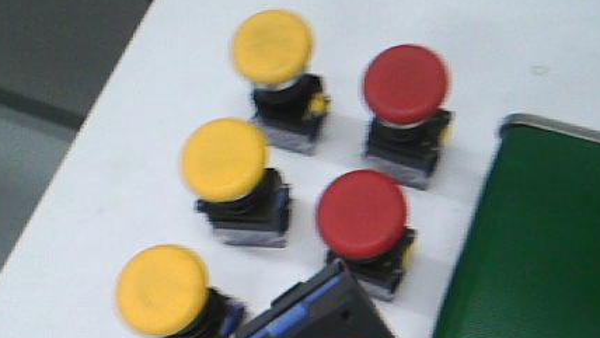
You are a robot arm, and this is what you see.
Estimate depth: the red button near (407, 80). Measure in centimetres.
29.6 centimetres

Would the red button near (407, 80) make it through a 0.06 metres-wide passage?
yes

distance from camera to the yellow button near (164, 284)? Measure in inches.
10.9 inches

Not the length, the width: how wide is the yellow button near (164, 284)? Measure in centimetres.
3.7 centimetres

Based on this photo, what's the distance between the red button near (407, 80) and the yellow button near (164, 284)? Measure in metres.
0.133 metres

